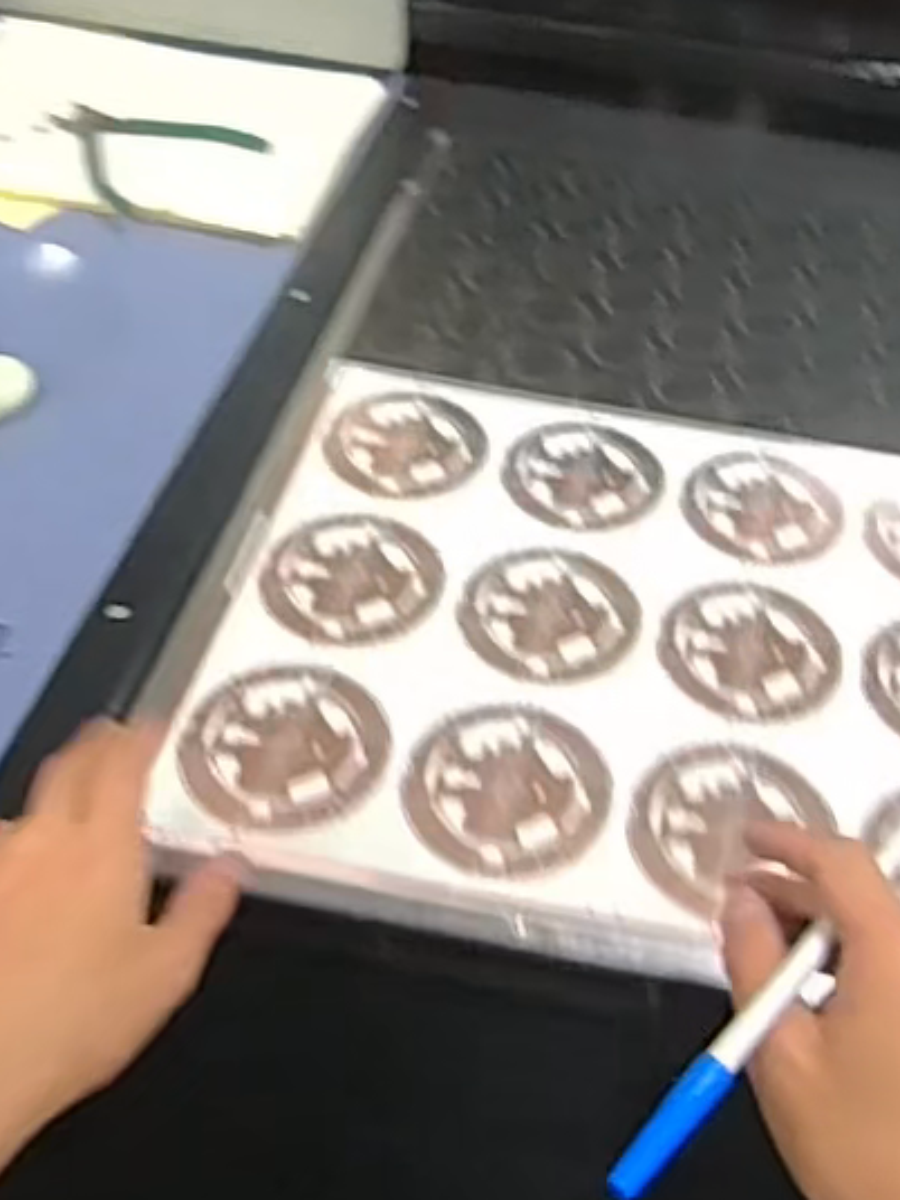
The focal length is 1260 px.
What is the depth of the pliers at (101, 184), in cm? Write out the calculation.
Edge pixels: (48, 117), (271, 153)
Physical size parallel to the image plane ≈ 15.8 cm
Size in the image = √((271 − 48)² + (153 − 117)²) = 226 px
Depth = focal length × physical size / size in the image = 1260 × 15.8 / 226 = 88.1 cm
